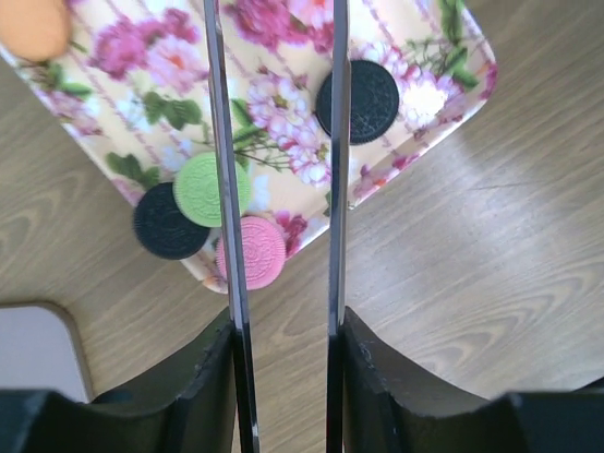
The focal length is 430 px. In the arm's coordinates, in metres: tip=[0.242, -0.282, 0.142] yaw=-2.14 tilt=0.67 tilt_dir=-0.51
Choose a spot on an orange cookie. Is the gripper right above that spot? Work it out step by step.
Orange cookie: at (34, 27)
Spot straight below the gripper: (301, 250)
Offset right in the picture ≈ -0.147 m
Offset up in the picture ≈ 0.131 m
Picture right, in the arm's axes = (cos(yaw), sin(yaw)) = (cos(-2.14), sin(-2.14)) = (-0.539, -0.842)
Picture up, in the arm's axes = (-sin(yaw), cos(yaw)) = (0.842, -0.539)
Move = offset right × picture right + offset up × picture up = -0.147 × (-0.539, -0.842) + 0.131 × (0.842, -0.539) = (0.190, 0.053) m
Target = tip + move = (0.242, -0.282) + (0.190, 0.053) = (0.432, -0.229) m
Distance to move = √(0.190² + 0.053²) = 0.197 m
Lined up (within 0.02 m)? 0.197 ≥ 0.02, so no
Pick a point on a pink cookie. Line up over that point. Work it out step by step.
Pink cookie: at (262, 237)
Spot straight below the gripper: (301, 250)
Offset right in the picture ≈ -0.023 m
Offset up in the picture ≈ 0.012 m
Picture right, in the arm's axes = (cos(yaw), sin(yaw)) = (cos(-2.14), sin(-2.14)) = (-0.539, -0.842)
Picture up, in the arm's axes = (-sin(yaw), cos(yaw)) = (0.842, -0.539)
Move = offset right × picture right + offset up × picture up = -0.023 × (-0.539, -0.842) + 0.012 × (0.842, -0.539) = (0.023, 0.013) m
Target = tip + move = (0.242, -0.282) + (0.023, 0.013) = (0.265, -0.269) m
Distance to move = √(0.023² + 0.013²) = 0.026 m
Already lined up (within 0.02 m)? 0.026 ≥ 0.02, so no
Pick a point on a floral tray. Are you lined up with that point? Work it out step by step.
Floral tray: at (127, 92)
Spot straight below the gripper: (301, 250)
Offset right in the picture ≈ -0.104 m
Offset up in the picture ≈ 0.099 m
Picture right, in the arm's axes = (cos(yaw), sin(yaw)) = (cos(-2.14), sin(-2.14)) = (-0.539, -0.842)
Picture up, in the arm's axes = (-sin(yaw), cos(yaw)) = (0.842, -0.539)
Move = offset right × picture right + offset up × picture up = -0.104 × (-0.539, -0.842) + 0.099 × (0.842, -0.539) = (0.139, 0.034) m
Target = tip + move = (0.242, -0.282) + (0.139, 0.034) = (0.381, -0.248) m
Distance to move = √(0.139² + 0.034²) = 0.143 m
Lined up (within 0.02 m)? 0.143 ≥ 0.02, so no
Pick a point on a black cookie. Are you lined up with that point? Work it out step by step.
Black cookie: at (165, 231)
Spot straight below the gripper: (301, 250)
Offset right in the picture ≈ -0.078 m
Offset up in the picture ≈ 0.016 m
Picture right, in the arm's axes = (cos(yaw), sin(yaw)) = (cos(-2.14), sin(-2.14)) = (-0.539, -0.842)
Picture up, in the arm's axes = (-sin(yaw), cos(yaw)) = (0.842, -0.539)
Move = offset right × picture right + offset up × picture up = -0.078 × (-0.539, -0.842) + 0.016 × (0.842, -0.539) = (0.056, 0.057) m
Target = tip + move = (0.242, -0.282) + (0.056, 0.057) = (0.298, -0.225) m
Distance to move = √(0.056² + 0.057²) = 0.080 m
Lined up (within 0.02 m)? 0.080 ≥ 0.02, so no
